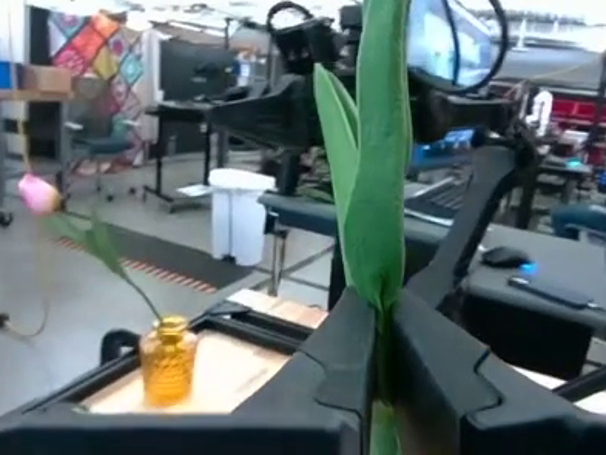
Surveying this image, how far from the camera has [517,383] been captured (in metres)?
0.063

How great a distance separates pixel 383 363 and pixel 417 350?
0.67 inches

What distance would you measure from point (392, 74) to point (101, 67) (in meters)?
5.935

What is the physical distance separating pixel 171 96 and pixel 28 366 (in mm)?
3594

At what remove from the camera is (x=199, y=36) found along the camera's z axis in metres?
5.301

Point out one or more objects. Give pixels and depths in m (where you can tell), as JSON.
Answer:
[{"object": "small yellow vase", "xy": [165, 360], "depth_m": 0.644}, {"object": "long leaf", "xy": [338, 134]}]

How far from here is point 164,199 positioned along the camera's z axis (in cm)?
522.9

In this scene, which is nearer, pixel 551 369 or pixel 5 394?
pixel 551 369

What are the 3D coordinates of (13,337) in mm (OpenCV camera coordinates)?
(-1398, 529, 2497)

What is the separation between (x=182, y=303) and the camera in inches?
119.37

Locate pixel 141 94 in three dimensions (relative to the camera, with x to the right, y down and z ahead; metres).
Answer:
(-1.797, -1.485, 5.670)

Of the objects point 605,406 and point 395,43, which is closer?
point 395,43

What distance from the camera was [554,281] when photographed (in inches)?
41.19

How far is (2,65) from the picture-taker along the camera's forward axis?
3.542 meters

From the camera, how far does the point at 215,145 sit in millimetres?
5682

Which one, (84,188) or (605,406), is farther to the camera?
(84,188)

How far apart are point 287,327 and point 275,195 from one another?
1.561 ft

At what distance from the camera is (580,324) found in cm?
90.2
